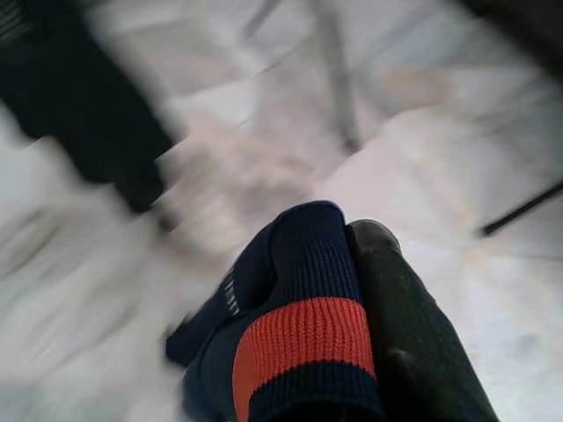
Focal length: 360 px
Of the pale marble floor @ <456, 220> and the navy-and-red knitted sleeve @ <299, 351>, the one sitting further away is the pale marble floor.
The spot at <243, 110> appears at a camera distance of 85.0 centimetres.
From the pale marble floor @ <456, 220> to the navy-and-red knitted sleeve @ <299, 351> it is 84.8 centimetres.
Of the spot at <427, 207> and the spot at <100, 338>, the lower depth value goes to the spot at <100, 338>.
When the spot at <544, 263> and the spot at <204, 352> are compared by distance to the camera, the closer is the spot at <204, 352>.
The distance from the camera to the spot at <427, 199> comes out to 81.8 centimetres.
